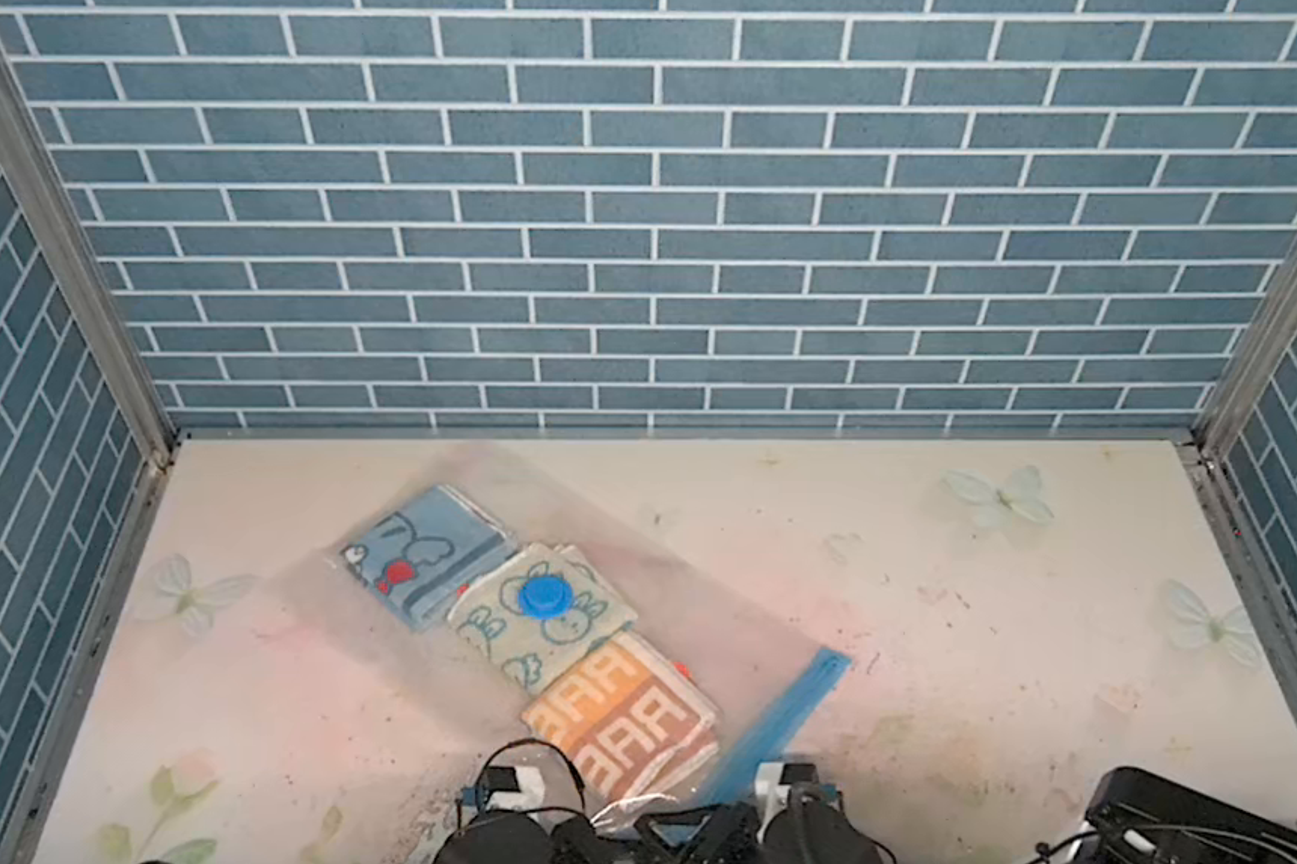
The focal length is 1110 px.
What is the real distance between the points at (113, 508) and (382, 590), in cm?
35.7
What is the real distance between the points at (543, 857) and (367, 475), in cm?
63.3
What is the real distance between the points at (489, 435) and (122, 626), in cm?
42.2
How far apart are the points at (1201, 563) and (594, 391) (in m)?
0.665
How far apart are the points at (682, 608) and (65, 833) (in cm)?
58.0
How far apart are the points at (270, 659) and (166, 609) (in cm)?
12.5
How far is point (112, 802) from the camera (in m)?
0.960
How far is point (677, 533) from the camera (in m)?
1.159
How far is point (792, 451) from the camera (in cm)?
123.6
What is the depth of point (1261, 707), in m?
1.035
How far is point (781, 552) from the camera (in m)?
1.150
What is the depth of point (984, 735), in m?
1.004
